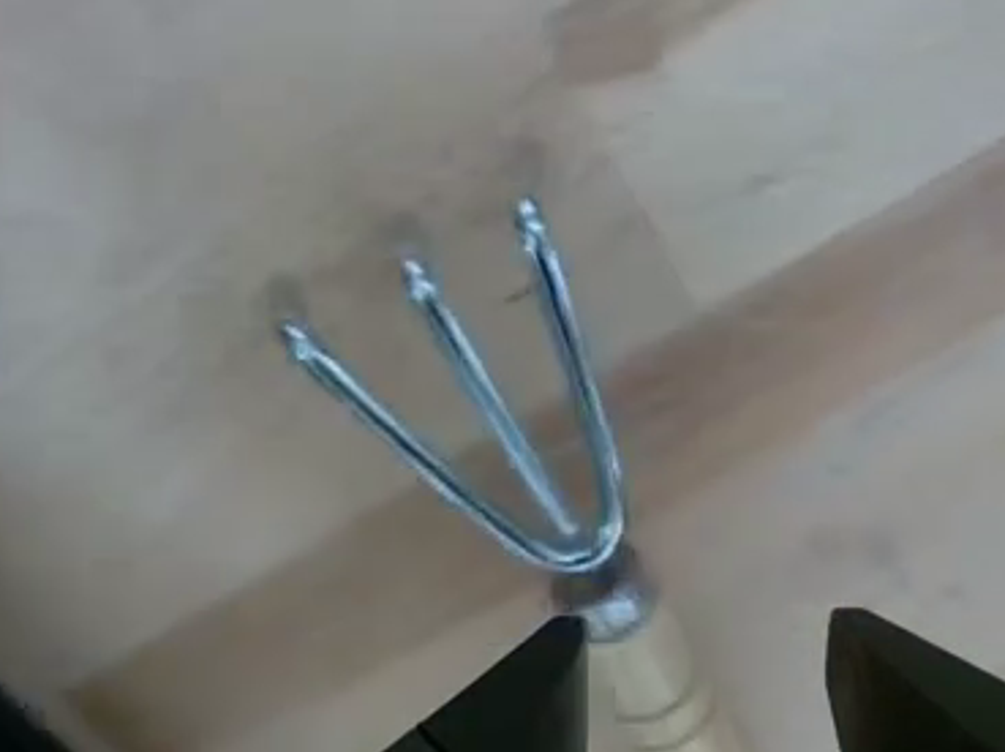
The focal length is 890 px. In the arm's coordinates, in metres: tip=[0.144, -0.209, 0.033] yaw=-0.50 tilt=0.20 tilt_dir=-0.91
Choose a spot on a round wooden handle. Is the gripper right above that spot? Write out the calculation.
Round wooden handle: at (663, 701)
Spot straight below the gripper: (634, 497)
Error right in the image: about 0.003 m
Error up in the image: about -0.035 m
Image right, in the arm's axes = (cos(yaw), sin(yaw)) = (cos(-0.50), sin(-0.50)) = (0.878, -0.479)
Image up, in the arm's axes = (-sin(yaw), cos(yaw)) = (0.479, 0.878)
Move = error right * image right + error up * image up = 0.003 * (0.878, -0.479) + (-0.035) * (0.479, 0.878) = (-0.014, -0.032) m
Goal = tip + move = (0.144, -0.209) + (-0.014, -0.032) = (0.130, -0.241) m
Distance to move = sqrt((-0.014)^2 + (-0.032)^2) = 0.035 m
Lined up (within 0.02 m)? 0.035 >= 0.02, so no
